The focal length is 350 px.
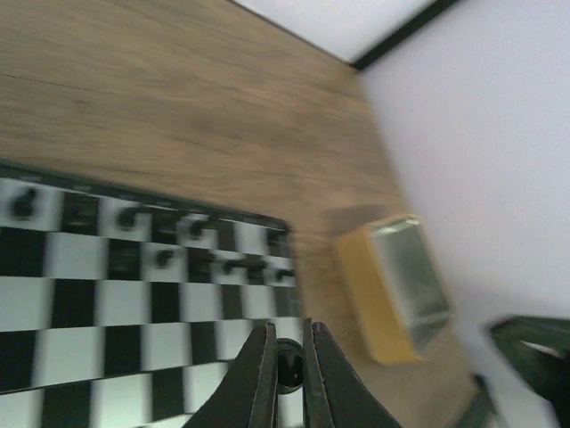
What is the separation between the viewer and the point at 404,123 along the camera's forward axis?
782 millimetres

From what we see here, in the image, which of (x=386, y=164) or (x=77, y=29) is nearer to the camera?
(x=77, y=29)

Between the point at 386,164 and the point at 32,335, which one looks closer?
the point at 32,335

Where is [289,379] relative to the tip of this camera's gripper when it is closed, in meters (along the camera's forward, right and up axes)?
(0.005, 0.000, -0.012)

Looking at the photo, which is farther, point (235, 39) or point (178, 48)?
point (235, 39)

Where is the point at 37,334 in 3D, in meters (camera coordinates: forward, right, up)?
(0.206, -0.150, -0.070)

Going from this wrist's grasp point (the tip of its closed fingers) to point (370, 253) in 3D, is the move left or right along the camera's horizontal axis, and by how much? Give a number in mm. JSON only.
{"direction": "right", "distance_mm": 105}

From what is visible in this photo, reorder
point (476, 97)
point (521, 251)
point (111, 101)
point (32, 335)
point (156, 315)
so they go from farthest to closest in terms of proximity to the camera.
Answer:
1. point (476, 97)
2. point (521, 251)
3. point (111, 101)
4. point (156, 315)
5. point (32, 335)

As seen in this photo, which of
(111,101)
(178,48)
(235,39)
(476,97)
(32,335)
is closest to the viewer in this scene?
(32,335)

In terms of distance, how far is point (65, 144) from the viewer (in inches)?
10.84

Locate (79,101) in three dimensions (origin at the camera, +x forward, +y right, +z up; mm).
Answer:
(298, -180, 100)

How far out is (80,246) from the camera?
241 mm

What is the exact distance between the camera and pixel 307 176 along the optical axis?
1.657 feet

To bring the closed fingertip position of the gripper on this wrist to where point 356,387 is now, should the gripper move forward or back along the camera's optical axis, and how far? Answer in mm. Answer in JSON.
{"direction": "back", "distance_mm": 36}

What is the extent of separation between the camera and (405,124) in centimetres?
78.0

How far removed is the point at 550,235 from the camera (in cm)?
61.5

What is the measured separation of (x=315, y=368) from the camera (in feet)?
0.23

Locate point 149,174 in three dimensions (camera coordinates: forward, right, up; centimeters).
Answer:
(32.0, -12.8, 3.9)

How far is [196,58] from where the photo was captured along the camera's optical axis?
425mm

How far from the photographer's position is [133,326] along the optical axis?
9.69 inches

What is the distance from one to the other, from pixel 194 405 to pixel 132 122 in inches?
9.91

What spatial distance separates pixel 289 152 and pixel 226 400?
1.485ft

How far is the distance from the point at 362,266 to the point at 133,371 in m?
0.30

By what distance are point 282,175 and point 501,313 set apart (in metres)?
0.53

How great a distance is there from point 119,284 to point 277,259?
16.6cm

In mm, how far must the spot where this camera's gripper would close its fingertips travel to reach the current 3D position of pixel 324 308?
341

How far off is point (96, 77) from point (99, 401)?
0.27m
